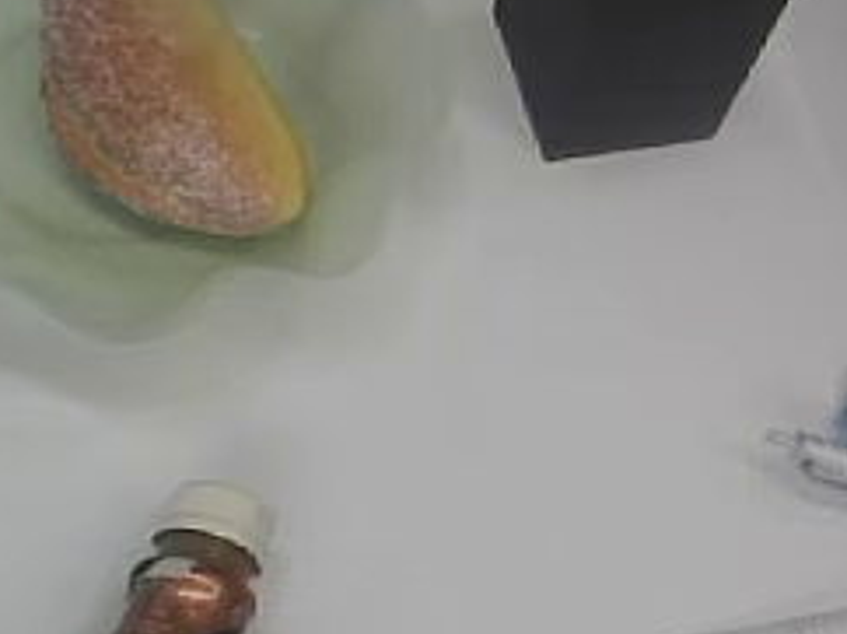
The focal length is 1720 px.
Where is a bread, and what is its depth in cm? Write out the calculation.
Location: (162, 110)
Endpoints: (72, 160), (242, 42)
Size in pixels = √((242 - 72)² + (160 - 42)²) = 207 px
True size ≈ 6.6 cm
Depth = focal length · true size / size in pixels = 1720 · 6.6 / 207 = 54.8 cm
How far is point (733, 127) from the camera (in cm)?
67.4
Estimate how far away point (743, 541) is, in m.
0.600
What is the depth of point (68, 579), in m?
0.534
